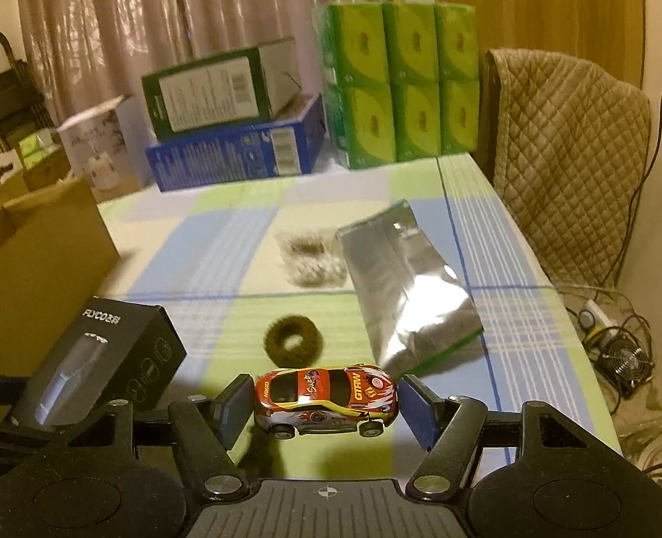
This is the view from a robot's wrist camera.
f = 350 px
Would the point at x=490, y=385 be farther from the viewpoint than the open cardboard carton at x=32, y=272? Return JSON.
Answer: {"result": false}
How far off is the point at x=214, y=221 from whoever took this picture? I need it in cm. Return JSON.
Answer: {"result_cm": 46.9}
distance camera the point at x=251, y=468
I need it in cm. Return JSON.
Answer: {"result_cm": 20.0}
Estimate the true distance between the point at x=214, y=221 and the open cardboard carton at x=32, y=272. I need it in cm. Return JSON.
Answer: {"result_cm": 25.5}
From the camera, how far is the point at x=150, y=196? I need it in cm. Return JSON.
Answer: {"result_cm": 58.1}
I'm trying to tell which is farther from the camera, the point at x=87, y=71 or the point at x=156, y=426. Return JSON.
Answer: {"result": "point at x=87, y=71"}
